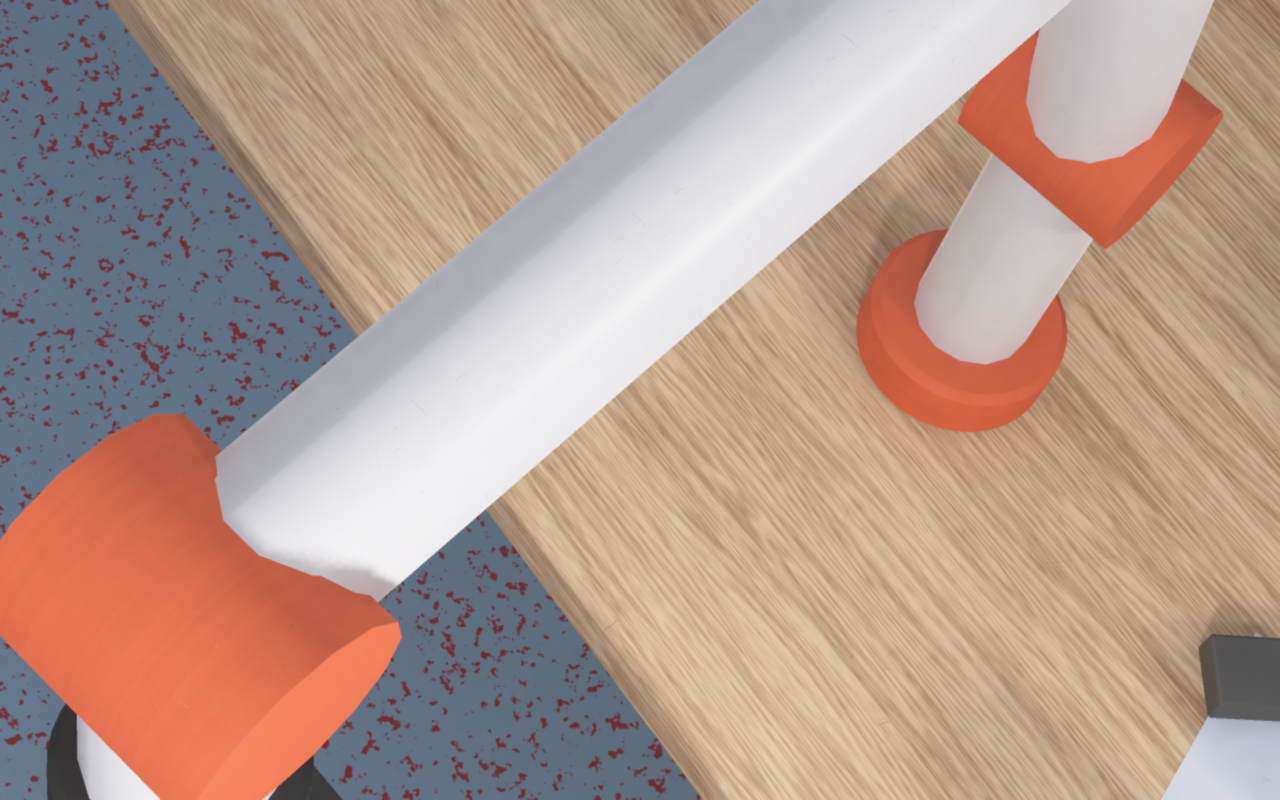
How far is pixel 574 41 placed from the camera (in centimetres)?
121.4

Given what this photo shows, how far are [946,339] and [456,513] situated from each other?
538mm

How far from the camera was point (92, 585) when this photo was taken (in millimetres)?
586

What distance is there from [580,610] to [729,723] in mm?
85

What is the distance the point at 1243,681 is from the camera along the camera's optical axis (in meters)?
1.09

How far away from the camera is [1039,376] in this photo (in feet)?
3.70

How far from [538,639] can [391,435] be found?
1.16 m

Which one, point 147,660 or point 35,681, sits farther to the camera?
point 35,681

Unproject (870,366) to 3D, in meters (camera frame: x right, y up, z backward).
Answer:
(0.111, 0.016, -1.144)

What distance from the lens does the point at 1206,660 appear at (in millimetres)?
1103

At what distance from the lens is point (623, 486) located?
109.9 cm

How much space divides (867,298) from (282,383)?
0.77 meters

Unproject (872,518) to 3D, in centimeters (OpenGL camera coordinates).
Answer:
(10.9, -5.6, -111.6)

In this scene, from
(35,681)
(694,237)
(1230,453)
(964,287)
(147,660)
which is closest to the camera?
(147,660)

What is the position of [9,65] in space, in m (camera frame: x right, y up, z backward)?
(-0.504, 0.267, -1.902)

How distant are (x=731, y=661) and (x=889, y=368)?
165 millimetres

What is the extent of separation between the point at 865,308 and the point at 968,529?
0.12 m

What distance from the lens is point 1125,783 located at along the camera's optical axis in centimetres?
107.6

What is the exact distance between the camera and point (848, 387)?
1.15 metres

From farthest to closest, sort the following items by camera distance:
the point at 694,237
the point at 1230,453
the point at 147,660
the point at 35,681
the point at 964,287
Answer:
the point at 35,681 > the point at 1230,453 > the point at 964,287 > the point at 694,237 > the point at 147,660

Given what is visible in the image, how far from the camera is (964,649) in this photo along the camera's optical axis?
1092mm

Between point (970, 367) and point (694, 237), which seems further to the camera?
point (970, 367)

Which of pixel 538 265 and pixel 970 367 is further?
pixel 970 367
